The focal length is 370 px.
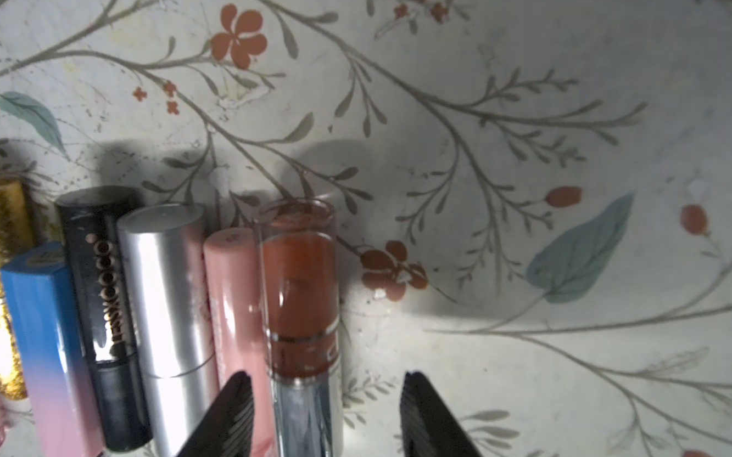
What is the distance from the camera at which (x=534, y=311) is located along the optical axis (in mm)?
115

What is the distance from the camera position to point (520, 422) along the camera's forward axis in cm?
13.0

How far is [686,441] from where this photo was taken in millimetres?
127

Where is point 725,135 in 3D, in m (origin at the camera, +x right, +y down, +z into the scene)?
(0.085, -0.021, 0.094)

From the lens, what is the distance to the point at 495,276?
11.2cm

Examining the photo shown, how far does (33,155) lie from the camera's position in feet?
0.364

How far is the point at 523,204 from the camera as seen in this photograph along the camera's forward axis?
104 millimetres

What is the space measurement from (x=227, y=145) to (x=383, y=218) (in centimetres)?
5.0

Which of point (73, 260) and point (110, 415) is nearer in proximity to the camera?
point (73, 260)

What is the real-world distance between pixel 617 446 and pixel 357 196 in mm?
108

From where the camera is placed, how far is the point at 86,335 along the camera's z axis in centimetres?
11.1

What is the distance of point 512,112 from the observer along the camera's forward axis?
0.314ft

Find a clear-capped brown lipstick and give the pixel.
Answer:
(300, 294)

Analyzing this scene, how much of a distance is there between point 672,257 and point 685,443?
57 millimetres

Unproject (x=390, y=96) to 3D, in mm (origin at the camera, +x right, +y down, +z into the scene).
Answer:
(6, -33, 96)

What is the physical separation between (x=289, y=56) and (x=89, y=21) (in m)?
0.060

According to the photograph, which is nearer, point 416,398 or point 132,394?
point 416,398
